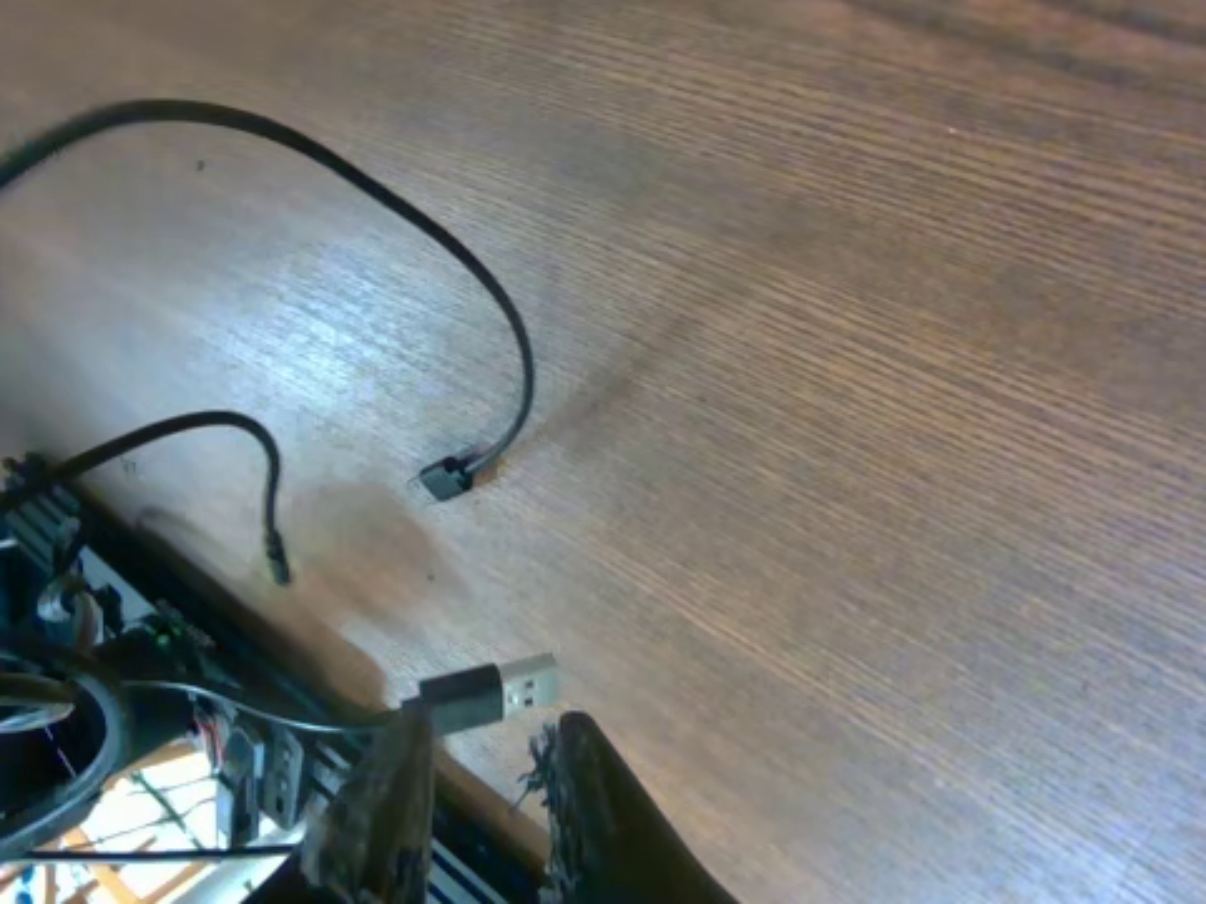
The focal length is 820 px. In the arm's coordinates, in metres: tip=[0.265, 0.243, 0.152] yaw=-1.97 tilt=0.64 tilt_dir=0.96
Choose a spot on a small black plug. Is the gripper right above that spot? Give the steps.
Small black plug: at (448, 480)
Spot straight below the gripper: (856, 436)
Error right in the picture: about -0.141 m
Error up in the picture: about -0.042 m
Picture right, in the arm's axes = (cos(yaw), sin(yaw)) = (cos(-1.97), sin(-1.97)) = (-0.389, -0.921)
Picture up, in the arm's axes = (-sin(yaw), cos(yaw)) = (0.921, -0.389)
Move = error right * picture right + error up * picture up = -0.141 * (-0.389, -0.921) + (-0.042) * (0.921, -0.389) = (0.016, 0.146) m
Goal = tip + move = (0.265, 0.243) + (0.016, 0.146) = (0.281, 0.389) m
Distance to move = sqrt(0.016^2 + 0.146^2) = 0.147 m
Lined up (within 0.02 m)? 0.147 >= 0.02, so no
